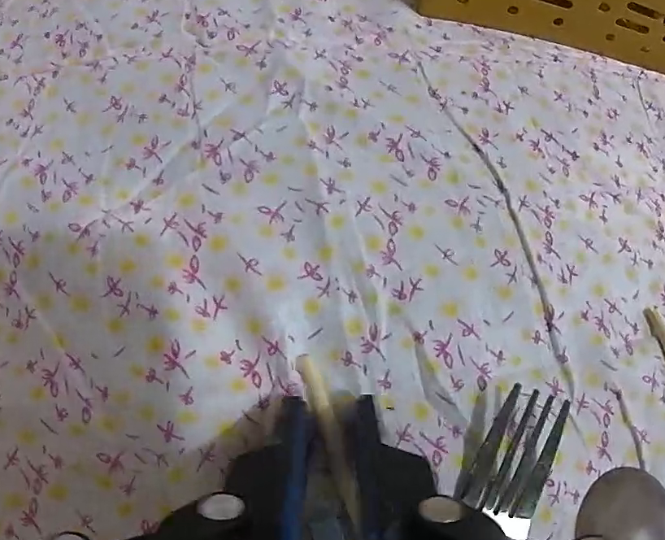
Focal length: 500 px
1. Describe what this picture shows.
A black gripper holds a thin, pale stick over a wrinkled white cloth with a pink and yellow pattern, with metal cutlery to the right.
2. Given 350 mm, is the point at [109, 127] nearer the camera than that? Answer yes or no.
Yes
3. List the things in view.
Patterned cloth, thin pale stick, fork, rounded metal utensil, yellowish-brown perforated object, black gripper
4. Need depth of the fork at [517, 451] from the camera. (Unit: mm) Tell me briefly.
Maybe 126 mm.
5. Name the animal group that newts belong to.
Newts are amphibians.
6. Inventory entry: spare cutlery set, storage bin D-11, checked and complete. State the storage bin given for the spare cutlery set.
The spare cutlery set is in storage bin D-11.
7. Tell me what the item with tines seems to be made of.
Shiny metal
